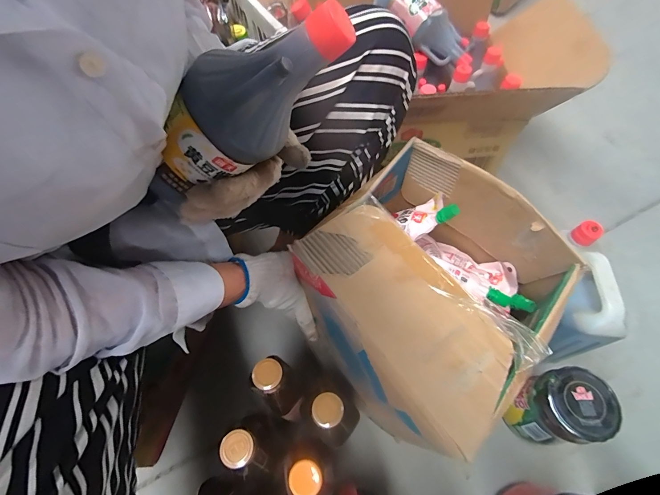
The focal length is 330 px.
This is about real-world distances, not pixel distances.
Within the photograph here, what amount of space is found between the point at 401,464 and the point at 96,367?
45.2 cm

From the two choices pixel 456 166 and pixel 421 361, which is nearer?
pixel 421 361

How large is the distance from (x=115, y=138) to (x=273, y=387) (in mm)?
269

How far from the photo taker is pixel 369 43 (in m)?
0.336

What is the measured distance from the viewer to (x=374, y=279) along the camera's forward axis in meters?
0.338

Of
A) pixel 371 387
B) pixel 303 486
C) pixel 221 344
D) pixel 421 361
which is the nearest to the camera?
pixel 421 361

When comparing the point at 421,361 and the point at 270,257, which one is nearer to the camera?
the point at 421,361

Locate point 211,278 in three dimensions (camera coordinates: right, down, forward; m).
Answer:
(-0.122, 0.032, 0.341)

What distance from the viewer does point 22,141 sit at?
136mm

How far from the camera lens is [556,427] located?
0.406m

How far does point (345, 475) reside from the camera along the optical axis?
505 mm

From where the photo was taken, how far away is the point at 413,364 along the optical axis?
0.295m

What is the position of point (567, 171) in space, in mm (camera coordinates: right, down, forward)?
(566, -181, 793)

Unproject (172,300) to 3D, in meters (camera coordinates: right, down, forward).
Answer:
(-0.142, 0.048, 0.301)

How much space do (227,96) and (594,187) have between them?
2.805 feet

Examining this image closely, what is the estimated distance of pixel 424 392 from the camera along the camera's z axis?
28.4cm

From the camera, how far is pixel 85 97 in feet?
0.523

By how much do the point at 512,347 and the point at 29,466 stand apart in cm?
36.4

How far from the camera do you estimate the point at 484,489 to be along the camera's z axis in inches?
19.11

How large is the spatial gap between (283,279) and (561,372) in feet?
1.215

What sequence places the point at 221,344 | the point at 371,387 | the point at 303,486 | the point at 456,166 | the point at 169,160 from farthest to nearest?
the point at 221,344, the point at 456,166, the point at 371,387, the point at 303,486, the point at 169,160

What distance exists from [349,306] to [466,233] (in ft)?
0.845
